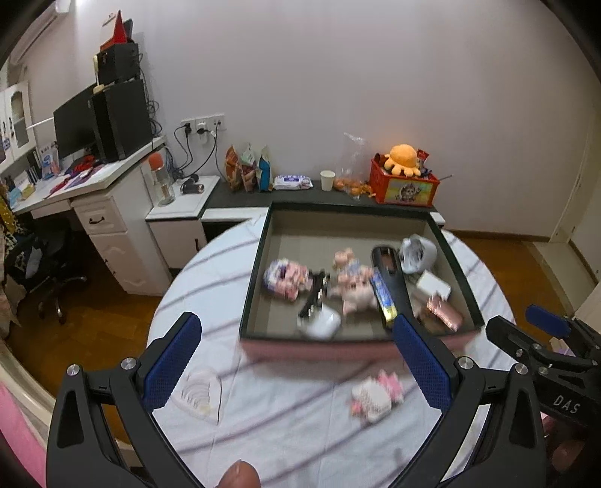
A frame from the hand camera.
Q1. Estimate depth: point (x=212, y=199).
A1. 109 centimetres

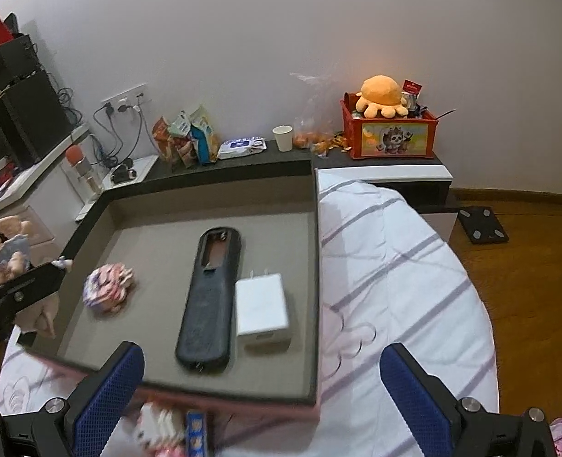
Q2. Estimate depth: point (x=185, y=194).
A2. 33 centimetres

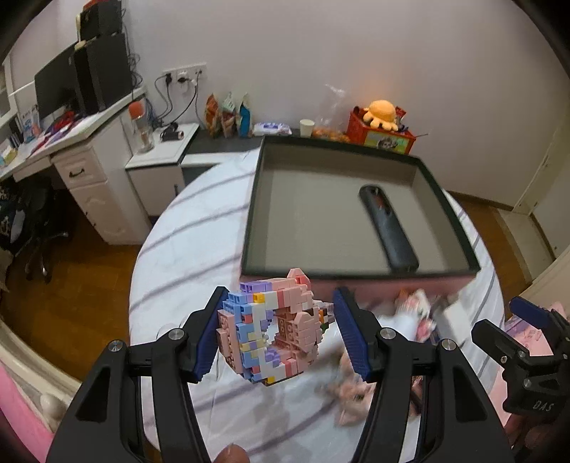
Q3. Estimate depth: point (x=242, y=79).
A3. 90 centimetres

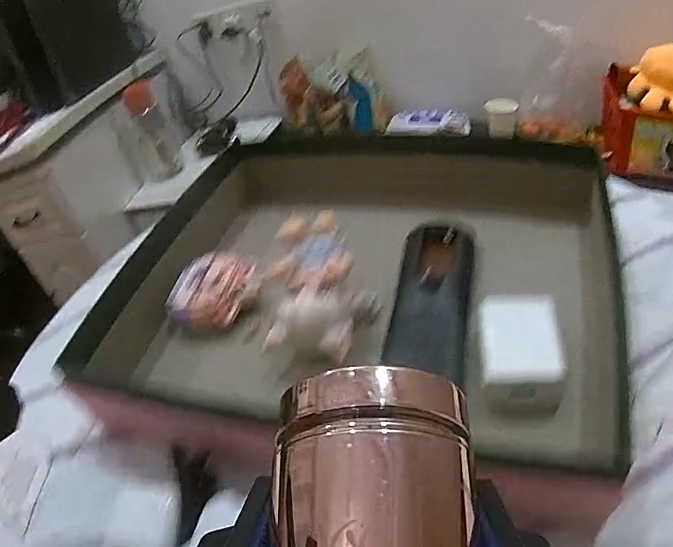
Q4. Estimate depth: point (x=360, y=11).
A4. 105 centimetres

